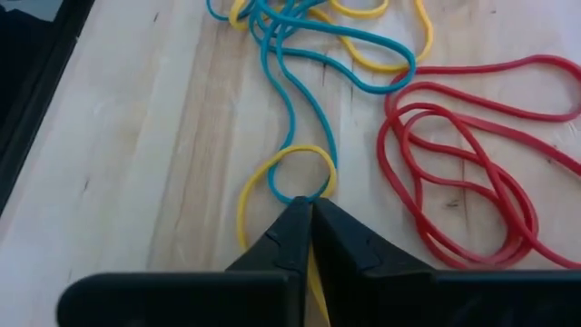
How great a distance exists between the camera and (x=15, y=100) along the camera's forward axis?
11.5cm

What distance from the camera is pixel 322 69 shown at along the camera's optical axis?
105mm

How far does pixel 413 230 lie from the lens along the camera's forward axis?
85mm

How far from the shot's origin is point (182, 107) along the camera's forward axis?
0.103 m

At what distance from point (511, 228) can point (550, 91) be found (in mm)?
48

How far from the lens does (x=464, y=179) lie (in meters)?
0.088

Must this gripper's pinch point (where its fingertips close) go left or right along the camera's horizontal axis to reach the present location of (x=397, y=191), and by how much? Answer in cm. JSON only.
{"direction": "right", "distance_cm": 2.1}

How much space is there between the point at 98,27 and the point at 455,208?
0.492 feet

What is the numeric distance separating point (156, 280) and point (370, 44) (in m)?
0.101

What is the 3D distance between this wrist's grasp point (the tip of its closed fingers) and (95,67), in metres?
0.102

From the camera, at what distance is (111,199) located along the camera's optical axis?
3.70 inches

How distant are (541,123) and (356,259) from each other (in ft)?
0.251

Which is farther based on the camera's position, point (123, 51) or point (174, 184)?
point (123, 51)

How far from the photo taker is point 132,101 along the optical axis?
106mm

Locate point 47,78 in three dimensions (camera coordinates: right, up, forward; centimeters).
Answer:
(-9.6, 3.3, 11.6)

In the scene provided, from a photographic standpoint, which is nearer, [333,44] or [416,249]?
[416,249]

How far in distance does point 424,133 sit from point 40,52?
155 millimetres

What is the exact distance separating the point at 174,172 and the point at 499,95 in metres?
0.108

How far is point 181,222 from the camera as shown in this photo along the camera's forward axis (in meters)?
0.089

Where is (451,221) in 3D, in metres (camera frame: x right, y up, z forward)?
(0.047, -0.017, 0.084)

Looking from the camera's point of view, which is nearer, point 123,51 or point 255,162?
point 255,162

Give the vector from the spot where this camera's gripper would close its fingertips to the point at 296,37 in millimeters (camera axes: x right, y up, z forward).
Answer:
(-8, 65, 2)

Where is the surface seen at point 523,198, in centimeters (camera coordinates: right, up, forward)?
(6.6, -1.0, 8.3)

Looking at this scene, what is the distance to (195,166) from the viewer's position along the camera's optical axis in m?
0.095

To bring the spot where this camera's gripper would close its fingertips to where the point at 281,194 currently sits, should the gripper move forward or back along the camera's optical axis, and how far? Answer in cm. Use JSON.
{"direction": "back", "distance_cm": 1.8}
